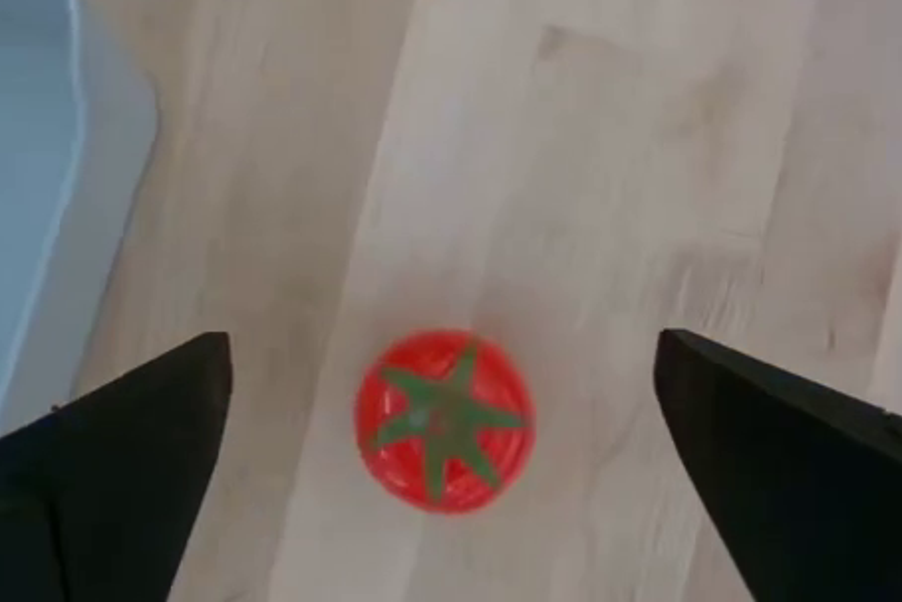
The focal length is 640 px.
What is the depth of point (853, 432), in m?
0.068
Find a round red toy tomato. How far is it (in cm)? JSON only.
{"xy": [442, 402], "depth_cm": 17.4}
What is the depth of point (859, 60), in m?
0.226
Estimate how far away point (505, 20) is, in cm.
22.6
